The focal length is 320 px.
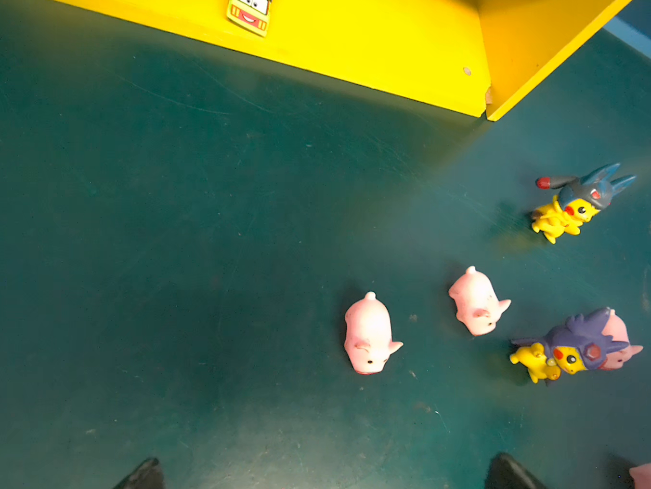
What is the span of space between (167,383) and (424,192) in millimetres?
234

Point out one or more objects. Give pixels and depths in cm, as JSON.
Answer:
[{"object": "pig", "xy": [368, 335], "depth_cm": 20.1}]

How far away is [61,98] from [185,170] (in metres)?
0.08

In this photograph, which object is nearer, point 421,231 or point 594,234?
point 421,231

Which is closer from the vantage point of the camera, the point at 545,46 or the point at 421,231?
the point at 421,231

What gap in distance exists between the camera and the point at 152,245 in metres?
0.20

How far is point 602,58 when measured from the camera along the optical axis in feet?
1.53

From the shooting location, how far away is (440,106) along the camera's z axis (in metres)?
0.32

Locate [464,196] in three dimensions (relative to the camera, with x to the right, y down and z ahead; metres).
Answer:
(0.125, -0.038, 0.299)

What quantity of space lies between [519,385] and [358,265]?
0.539 ft

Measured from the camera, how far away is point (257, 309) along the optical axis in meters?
0.20

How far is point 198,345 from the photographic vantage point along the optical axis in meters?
0.19

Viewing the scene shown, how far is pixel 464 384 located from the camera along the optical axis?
0.785ft

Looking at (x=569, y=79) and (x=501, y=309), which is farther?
(x=569, y=79)

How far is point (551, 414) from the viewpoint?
259 mm

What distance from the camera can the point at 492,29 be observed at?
347mm

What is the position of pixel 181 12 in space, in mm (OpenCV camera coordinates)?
(-100, -149, 243)

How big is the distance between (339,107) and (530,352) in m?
0.24
